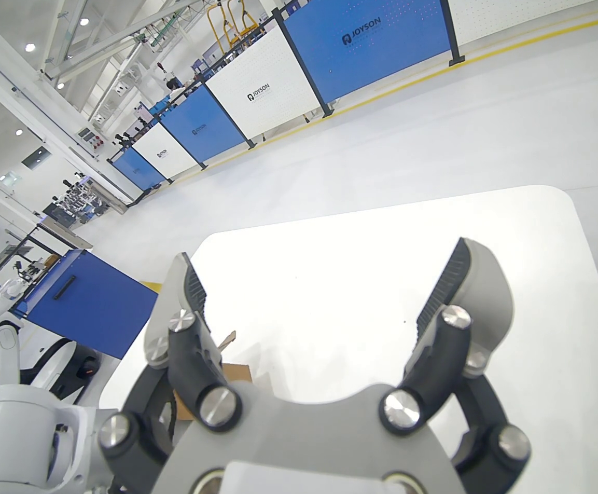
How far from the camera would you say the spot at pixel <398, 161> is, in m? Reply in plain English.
Looking through the camera, the spot at pixel <398, 161> is about 1.80 metres away.
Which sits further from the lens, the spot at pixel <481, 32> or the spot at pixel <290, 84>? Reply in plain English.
Of the pair the spot at pixel <290, 84> and the spot at pixel <481, 32>, the one farther out is the spot at pixel <290, 84>.
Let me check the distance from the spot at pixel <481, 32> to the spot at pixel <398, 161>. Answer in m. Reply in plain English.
The distance from the spot at pixel <481, 32> to the spot at pixel <398, 161> is 1.55 metres.
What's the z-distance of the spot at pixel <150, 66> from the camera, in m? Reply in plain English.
The camera's distance to the spot at pixel <150, 66> comes out to 4.92 metres.
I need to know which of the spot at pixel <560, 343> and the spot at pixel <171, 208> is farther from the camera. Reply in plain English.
Between the spot at pixel <560, 343> and the spot at pixel <171, 208>, the one lying at greater depth is the spot at pixel <171, 208>.
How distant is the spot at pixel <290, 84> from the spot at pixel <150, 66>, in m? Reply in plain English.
The 3D distance between the spot at pixel <150, 66> and the spot at pixel <290, 84> comes to 3.82 metres.
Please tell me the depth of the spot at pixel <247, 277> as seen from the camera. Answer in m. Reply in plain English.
The distance from the camera to the spot at pixel <247, 277> is 0.65 metres.
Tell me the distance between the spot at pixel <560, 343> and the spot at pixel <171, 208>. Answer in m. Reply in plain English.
A string stretched from the spot at pixel <560, 343> to the spot at pixel <171, 208> would measure 4.82 metres.
